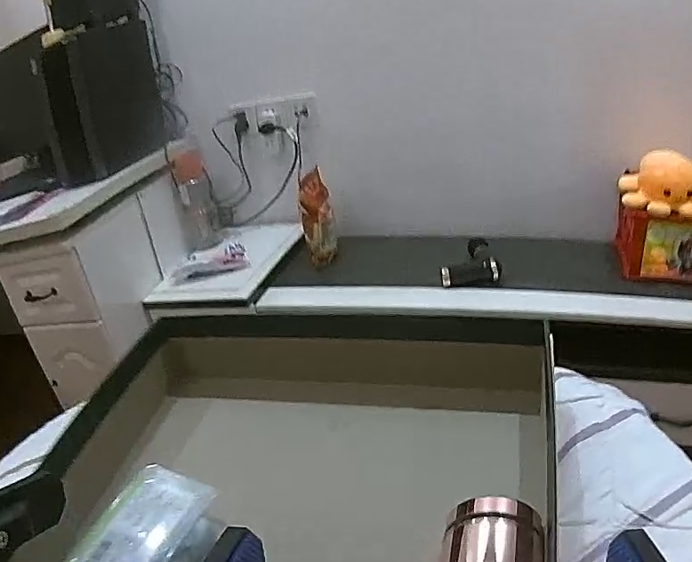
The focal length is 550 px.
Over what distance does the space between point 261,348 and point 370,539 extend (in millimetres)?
170

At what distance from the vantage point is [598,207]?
1233 millimetres

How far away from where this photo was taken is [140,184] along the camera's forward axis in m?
1.265

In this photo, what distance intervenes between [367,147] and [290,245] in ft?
1.011

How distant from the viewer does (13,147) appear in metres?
1.428

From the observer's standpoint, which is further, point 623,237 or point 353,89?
point 353,89

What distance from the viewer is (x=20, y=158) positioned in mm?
1582

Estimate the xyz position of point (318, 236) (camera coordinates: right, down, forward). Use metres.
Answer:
(-0.065, -0.105, 1.297)

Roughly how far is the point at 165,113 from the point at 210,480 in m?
1.317

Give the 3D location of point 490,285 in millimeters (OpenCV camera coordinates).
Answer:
(296, 4, 1109)

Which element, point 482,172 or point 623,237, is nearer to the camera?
point 623,237

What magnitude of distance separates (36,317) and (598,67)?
55.22 inches

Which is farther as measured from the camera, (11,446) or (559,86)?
(11,446)

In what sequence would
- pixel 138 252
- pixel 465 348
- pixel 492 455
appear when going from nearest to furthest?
1. pixel 492 455
2. pixel 465 348
3. pixel 138 252

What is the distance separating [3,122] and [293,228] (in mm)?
999

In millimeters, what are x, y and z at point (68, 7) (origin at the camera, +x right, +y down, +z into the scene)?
(-663, -671, 1060)

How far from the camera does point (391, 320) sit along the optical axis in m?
0.351

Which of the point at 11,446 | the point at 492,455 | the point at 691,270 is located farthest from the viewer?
the point at 11,446

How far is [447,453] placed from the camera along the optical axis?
0.983 ft

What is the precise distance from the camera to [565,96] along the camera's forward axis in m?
1.146

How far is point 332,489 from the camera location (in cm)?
28.9

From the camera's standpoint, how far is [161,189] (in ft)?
4.376

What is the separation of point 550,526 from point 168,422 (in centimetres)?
27.3
